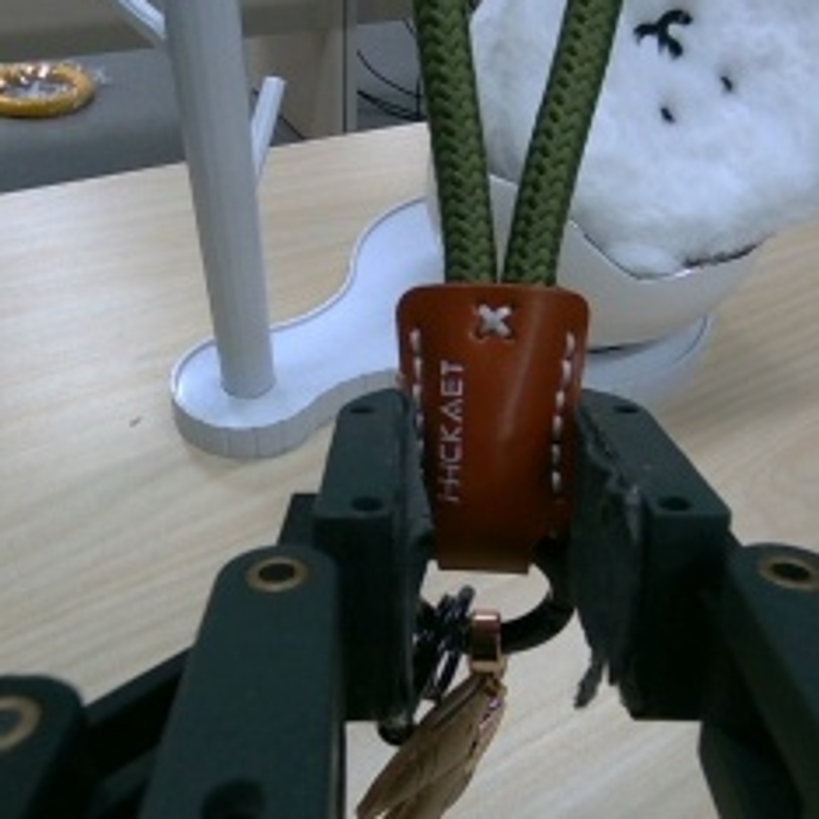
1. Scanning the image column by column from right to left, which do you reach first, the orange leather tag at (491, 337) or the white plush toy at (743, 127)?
the white plush toy
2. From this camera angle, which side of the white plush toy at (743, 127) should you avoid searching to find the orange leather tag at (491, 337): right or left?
right
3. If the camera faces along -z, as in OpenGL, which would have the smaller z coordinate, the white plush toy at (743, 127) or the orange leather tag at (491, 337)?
the white plush toy
